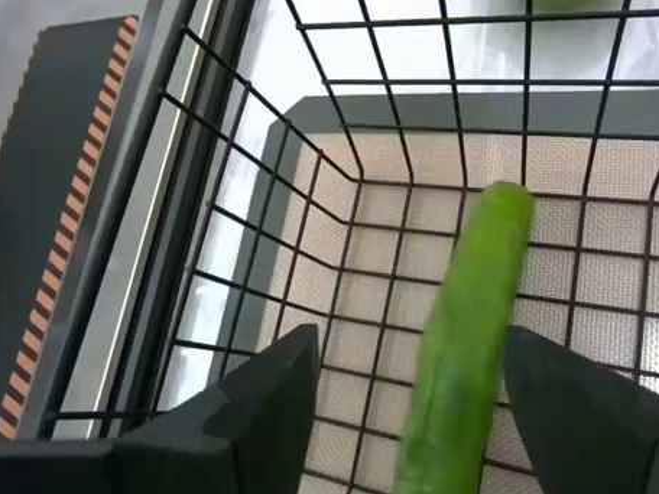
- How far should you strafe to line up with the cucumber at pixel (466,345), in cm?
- right 2.7 cm
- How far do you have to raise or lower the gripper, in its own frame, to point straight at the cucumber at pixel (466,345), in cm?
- down 3.7 cm
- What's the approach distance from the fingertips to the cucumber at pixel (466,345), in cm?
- about 6.3 cm
